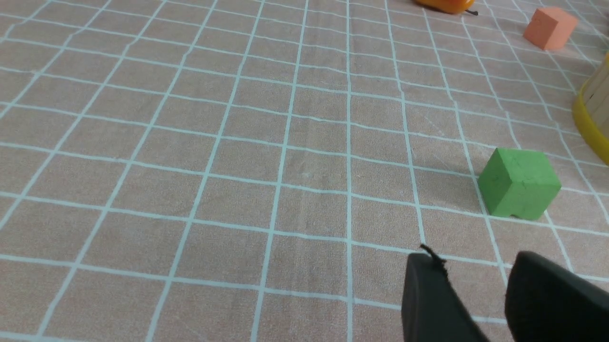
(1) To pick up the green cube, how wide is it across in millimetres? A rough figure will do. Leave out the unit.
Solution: 57
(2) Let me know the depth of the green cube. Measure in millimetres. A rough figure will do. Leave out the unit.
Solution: 291
